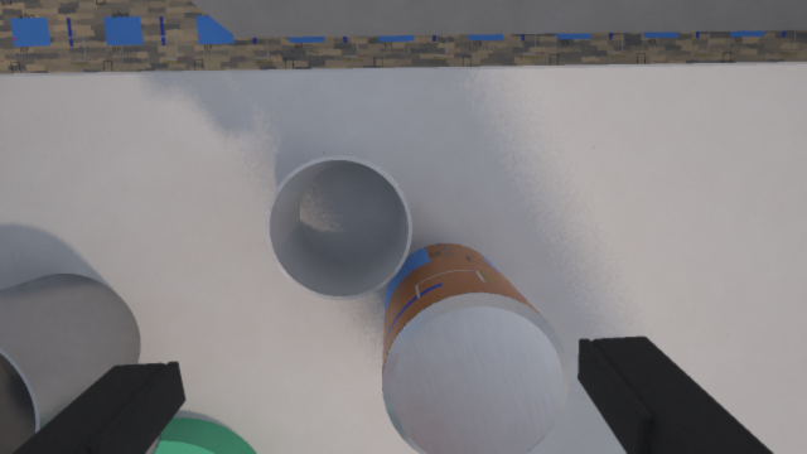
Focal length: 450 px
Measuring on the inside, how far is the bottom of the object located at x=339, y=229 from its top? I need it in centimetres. 5.9 centimeters
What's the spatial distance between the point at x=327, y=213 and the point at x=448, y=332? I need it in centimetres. 12.4 centimeters
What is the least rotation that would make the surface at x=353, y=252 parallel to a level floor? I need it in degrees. 0°
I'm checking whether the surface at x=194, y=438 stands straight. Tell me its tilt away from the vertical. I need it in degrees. 1°
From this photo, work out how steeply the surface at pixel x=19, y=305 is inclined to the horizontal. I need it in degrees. 90°
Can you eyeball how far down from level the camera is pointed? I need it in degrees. 81°
